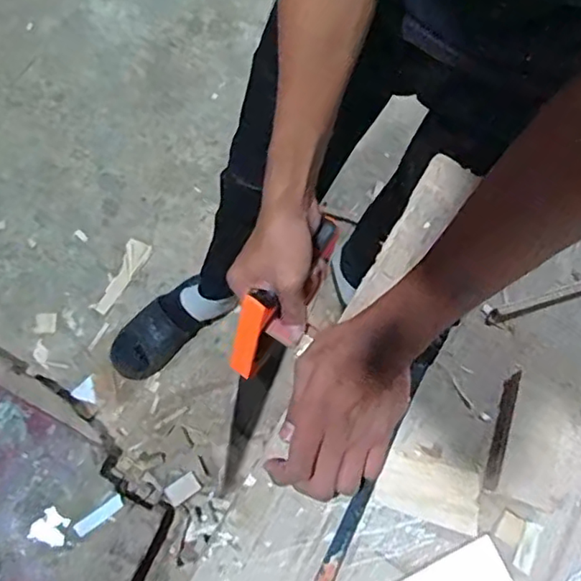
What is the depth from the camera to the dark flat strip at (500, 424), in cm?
49.7
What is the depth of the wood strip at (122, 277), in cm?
126.2
